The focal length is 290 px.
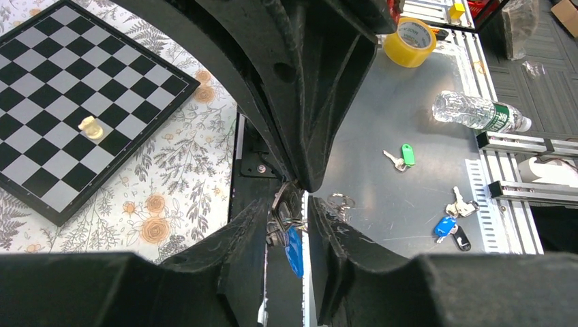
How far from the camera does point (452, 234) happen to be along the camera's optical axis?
0.533 m

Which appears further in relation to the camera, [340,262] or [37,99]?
[37,99]

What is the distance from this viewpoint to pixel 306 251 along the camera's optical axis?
48.5cm

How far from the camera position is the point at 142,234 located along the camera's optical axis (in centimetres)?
44.5

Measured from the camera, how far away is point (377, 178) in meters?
0.550

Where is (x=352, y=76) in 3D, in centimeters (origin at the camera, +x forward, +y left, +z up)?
(13.7, -2.9, 4.2)

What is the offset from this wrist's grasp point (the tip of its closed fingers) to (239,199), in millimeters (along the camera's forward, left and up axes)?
(341, 83, -37)

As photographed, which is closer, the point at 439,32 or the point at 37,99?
the point at 37,99

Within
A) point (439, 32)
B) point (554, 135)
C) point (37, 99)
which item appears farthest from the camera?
point (554, 135)

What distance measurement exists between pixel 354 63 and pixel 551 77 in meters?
2.660

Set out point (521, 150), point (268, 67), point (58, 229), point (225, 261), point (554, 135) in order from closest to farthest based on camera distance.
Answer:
point (225, 261) → point (268, 67) → point (58, 229) → point (521, 150) → point (554, 135)

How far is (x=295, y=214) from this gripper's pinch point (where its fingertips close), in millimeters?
10

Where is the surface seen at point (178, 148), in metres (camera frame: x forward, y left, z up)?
(0.505, 0.193, 0.031)

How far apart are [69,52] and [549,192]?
0.952 metres

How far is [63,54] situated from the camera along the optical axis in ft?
1.677

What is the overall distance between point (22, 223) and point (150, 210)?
173 mm

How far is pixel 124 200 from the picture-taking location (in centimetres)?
45.8

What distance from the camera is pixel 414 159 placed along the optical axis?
0.582 m

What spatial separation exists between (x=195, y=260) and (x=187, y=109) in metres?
0.510

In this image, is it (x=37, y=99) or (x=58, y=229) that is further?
(x=37, y=99)

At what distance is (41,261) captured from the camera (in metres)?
0.033

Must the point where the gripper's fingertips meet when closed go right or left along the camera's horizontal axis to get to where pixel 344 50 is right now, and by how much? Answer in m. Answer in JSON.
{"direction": "right", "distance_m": 0.024}

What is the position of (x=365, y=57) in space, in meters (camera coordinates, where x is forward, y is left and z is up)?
(0.133, -0.034, 0.050)

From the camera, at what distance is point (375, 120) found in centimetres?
60.0

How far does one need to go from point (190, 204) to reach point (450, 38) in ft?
2.425

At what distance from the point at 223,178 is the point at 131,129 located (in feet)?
0.559

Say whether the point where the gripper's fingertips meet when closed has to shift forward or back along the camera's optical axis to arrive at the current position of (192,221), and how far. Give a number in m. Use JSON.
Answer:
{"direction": "forward", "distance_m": 0.316}
